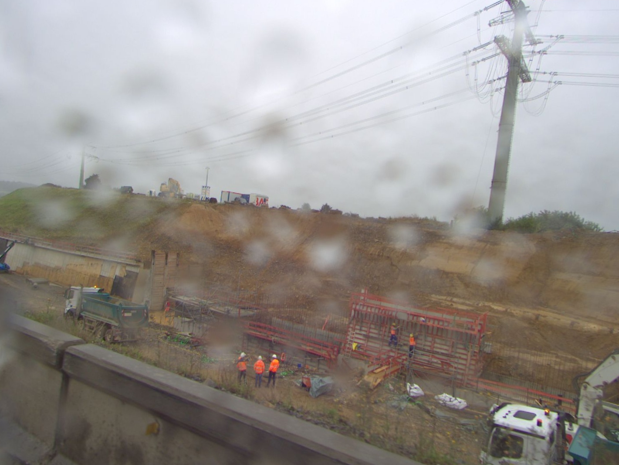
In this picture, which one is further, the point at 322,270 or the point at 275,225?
the point at 275,225

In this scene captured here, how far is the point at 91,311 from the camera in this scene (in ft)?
111

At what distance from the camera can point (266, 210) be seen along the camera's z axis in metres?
74.4

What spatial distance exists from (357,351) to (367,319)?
277 cm

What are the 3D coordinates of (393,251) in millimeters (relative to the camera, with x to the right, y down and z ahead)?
(11667, 2624, 61003)

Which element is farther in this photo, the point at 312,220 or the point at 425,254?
the point at 312,220

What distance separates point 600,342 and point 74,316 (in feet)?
152

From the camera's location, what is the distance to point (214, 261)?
62.7 meters

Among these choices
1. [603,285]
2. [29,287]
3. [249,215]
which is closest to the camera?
[603,285]

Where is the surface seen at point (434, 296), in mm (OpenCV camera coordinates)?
(14953, 7399, 52403)

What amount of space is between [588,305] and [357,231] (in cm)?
3051

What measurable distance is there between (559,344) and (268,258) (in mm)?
37252

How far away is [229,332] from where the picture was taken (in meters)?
41.4

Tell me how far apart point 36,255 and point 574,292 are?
78308mm

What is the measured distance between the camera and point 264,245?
2630 inches

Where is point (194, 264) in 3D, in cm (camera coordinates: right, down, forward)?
(-1653, 434, 6055)

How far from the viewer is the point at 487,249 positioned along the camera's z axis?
56490mm

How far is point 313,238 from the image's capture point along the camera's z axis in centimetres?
6467

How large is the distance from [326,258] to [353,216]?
1296cm

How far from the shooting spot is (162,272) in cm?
5582

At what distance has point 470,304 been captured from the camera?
49.2 metres

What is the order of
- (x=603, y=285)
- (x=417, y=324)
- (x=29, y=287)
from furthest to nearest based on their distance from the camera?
(x=29, y=287) > (x=603, y=285) > (x=417, y=324)

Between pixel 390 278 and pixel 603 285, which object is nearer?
pixel 603 285
